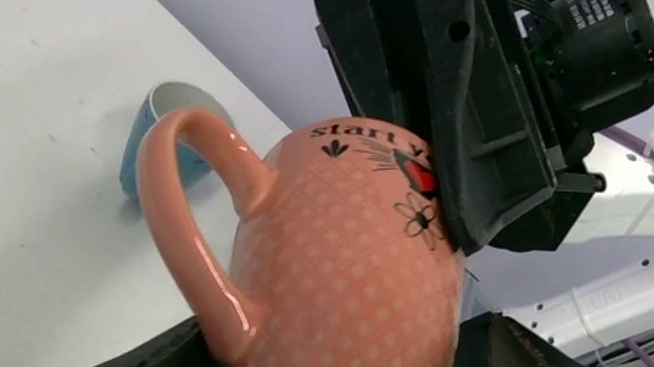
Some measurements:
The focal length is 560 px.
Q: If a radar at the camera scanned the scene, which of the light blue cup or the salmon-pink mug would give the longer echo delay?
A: the light blue cup
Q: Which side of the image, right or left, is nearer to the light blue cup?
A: left
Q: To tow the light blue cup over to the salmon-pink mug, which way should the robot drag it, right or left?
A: right
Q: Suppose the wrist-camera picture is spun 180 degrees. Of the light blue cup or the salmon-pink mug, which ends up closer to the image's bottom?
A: the light blue cup
